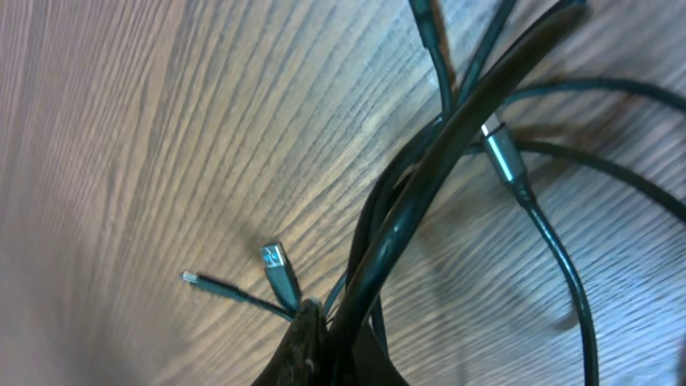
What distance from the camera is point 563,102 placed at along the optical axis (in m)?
0.133

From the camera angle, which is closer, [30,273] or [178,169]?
[178,169]

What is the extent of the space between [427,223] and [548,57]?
8.5cm

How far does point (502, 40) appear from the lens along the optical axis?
13.5 cm

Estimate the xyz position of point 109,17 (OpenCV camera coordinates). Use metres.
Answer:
(-0.135, -0.102, 0.202)

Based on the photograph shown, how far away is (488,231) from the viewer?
0.520 ft

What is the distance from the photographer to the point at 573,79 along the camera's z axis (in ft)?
0.427

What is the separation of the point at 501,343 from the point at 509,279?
37 mm

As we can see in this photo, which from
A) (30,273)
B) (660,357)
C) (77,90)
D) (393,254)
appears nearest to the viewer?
(393,254)

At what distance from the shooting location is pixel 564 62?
0.130 meters

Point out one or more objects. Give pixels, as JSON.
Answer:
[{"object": "strands", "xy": [450, 138]}]

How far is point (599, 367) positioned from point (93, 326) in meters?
0.378

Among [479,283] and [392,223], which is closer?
[392,223]

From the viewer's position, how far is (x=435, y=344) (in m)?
0.186

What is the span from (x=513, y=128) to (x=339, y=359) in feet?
0.391

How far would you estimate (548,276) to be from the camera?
0.155 m

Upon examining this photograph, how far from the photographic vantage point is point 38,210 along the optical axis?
0.954 ft

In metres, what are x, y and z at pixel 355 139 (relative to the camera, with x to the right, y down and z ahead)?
(0.007, -0.025, 0.169)
